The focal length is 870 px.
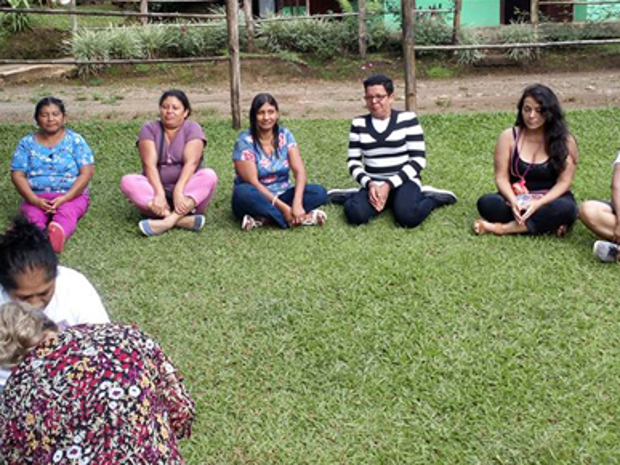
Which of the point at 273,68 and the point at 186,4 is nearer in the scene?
the point at 273,68

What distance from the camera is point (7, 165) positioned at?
24.4 feet

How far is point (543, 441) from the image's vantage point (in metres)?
3.10

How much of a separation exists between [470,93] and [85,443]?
9.82 meters

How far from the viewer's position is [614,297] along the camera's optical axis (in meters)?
4.45

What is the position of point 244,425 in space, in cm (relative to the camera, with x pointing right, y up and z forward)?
(-25, -73, 327)

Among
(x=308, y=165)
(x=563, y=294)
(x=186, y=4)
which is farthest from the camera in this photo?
(x=186, y=4)

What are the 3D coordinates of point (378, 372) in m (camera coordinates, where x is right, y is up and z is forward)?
(0.29, -0.58, 3.65)

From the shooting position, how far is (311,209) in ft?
19.7

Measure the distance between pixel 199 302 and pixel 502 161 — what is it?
2.21 metres

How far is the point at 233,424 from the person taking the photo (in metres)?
3.28

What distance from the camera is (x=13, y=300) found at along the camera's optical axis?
105 inches

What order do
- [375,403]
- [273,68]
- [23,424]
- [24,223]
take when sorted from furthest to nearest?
1. [273,68]
2. [375,403]
3. [24,223]
4. [23,424]

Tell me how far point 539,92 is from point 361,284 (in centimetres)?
171

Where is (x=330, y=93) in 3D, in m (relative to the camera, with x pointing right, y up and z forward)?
(0.27, 1.82, 11.49)

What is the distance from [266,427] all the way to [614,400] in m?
1.33

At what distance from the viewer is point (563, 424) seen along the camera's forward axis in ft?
10.6

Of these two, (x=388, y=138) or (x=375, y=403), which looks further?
(x=388, y=138)

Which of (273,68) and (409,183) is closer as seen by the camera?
(409,183)

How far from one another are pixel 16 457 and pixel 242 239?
140 inches

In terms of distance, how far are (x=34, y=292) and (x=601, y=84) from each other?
1024 centimetres

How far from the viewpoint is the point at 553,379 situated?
3.57 m

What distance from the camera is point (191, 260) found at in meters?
5.23
